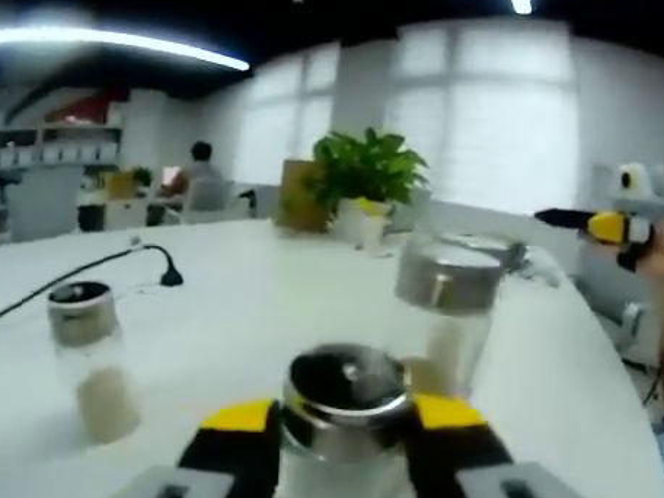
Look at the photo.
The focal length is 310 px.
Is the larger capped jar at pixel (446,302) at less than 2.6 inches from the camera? No
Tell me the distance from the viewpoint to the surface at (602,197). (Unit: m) 1.339 meters
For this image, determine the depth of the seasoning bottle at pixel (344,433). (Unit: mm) 79 millimeters
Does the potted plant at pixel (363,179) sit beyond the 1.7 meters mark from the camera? No
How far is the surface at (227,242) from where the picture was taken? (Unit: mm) 773 millimeters
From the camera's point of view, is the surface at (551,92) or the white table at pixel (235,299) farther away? The surface at (551,92)
